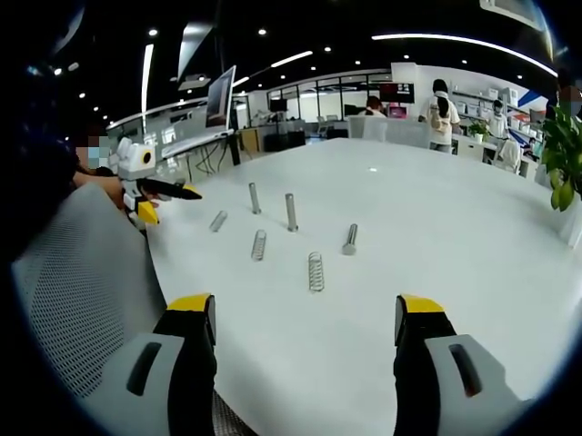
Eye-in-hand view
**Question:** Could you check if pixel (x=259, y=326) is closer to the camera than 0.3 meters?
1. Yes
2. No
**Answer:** 1. Yes

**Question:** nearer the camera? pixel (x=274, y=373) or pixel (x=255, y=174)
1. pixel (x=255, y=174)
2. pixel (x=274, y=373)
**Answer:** 2. pixel (x=274, y=373)

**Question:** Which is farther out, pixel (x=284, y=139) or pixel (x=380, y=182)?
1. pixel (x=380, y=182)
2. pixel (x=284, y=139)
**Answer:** 2. pixel (x=284, y=139)

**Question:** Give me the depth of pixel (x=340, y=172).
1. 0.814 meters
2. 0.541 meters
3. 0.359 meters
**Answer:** 2. 0.541 meters

